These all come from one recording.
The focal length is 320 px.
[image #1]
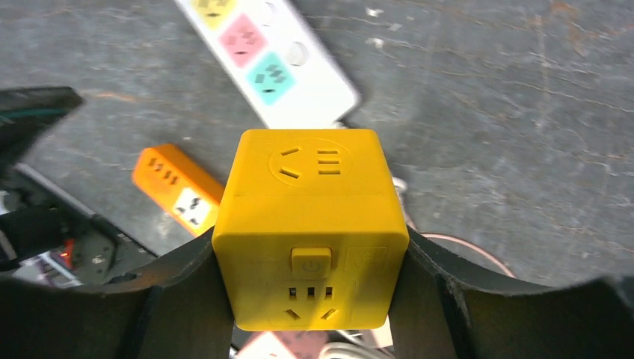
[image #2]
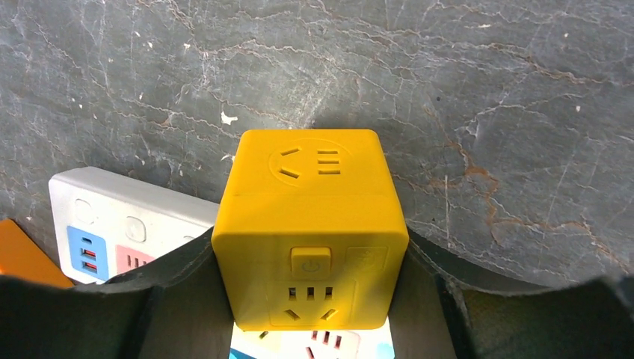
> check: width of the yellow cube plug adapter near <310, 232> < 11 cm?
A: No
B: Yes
B
